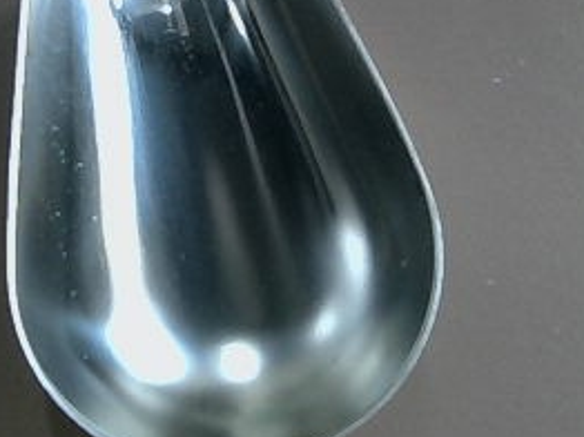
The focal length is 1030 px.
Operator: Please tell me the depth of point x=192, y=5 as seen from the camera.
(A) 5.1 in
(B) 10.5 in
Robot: B
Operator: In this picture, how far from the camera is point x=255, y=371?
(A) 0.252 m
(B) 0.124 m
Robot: A
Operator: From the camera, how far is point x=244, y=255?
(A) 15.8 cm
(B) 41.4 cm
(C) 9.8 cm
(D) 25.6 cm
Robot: D
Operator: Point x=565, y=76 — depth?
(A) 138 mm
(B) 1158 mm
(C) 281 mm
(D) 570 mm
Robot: C
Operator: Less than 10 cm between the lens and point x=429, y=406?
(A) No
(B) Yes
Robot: A
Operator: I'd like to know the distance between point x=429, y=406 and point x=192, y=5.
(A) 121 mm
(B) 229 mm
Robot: A
